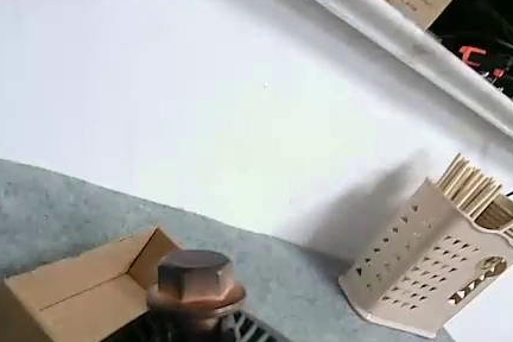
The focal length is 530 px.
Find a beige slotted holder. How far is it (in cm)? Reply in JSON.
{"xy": [435, 259], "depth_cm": 57.2}
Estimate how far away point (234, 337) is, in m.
0.11
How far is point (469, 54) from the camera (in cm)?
61.9
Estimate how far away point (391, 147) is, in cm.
61.5
